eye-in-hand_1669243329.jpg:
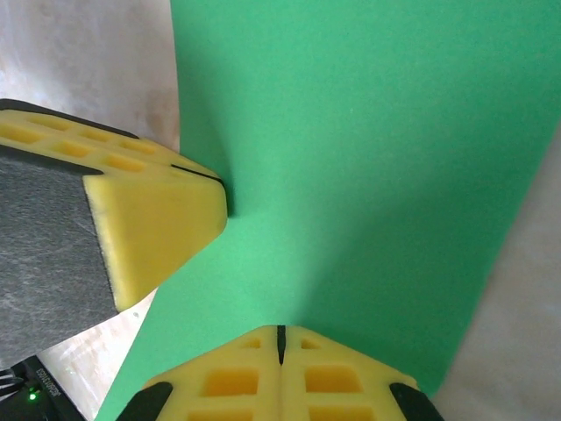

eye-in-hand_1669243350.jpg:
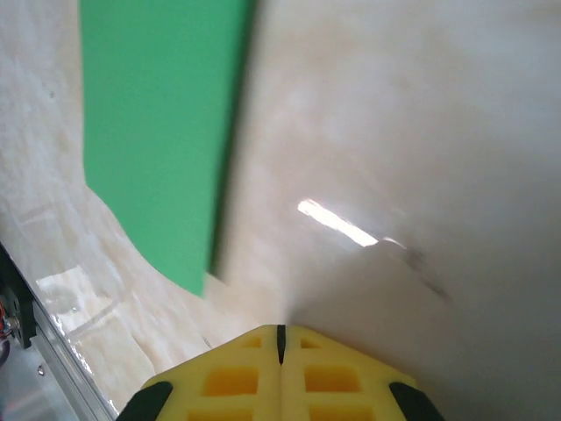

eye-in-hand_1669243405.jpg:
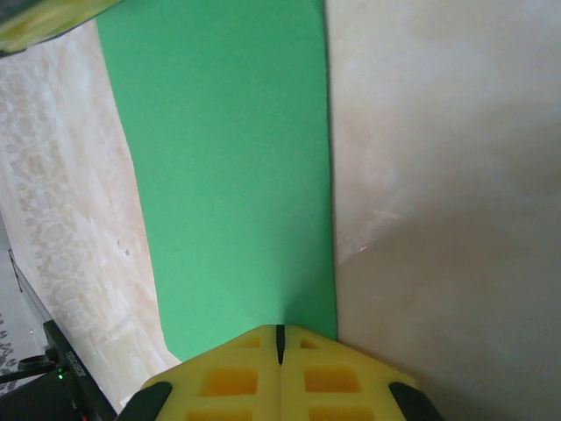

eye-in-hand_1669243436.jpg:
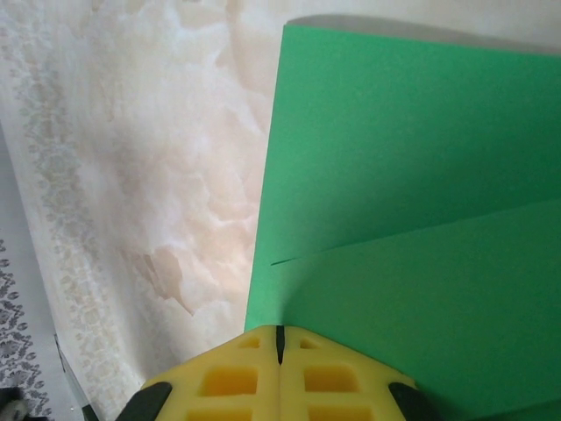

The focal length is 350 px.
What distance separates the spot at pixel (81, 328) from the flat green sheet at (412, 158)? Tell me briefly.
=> Roughly 41.6 cm.
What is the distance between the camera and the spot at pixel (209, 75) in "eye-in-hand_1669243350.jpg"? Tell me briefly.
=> Maybe 9.2 cm.
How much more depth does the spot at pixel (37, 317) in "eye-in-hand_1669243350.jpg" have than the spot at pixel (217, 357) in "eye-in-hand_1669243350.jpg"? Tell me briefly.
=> Around 22.1 cm, I think.
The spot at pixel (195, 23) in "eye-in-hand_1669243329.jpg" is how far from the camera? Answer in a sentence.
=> It's roughly 9.6 cm from the lens.
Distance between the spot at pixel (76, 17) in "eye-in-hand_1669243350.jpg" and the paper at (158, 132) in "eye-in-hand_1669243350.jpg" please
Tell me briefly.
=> Looks like 6.4 cm.
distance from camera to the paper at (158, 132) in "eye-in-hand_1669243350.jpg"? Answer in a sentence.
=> It's about 11.3 cm away.
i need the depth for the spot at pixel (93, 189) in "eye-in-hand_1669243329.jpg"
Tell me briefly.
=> 7.3 cm or so.
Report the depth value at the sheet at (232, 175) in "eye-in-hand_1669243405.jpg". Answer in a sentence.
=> Its depth is about 9.3 cm.
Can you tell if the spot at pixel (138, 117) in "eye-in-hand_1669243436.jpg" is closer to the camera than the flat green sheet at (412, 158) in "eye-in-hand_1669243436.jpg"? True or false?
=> False
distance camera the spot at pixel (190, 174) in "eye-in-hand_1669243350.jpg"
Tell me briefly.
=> About 10.7 cm from the camera.
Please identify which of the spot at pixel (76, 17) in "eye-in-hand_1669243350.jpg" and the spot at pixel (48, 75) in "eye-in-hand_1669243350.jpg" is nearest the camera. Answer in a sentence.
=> The spot at pixel (76, 17) in "eye-in-hand_1669243350.jpg" is closer.
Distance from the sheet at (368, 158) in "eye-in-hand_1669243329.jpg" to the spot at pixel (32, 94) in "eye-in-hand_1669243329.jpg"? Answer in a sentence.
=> The distance is about 18.9 cm.
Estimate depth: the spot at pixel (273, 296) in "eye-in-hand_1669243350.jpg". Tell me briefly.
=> 9.5 cm.
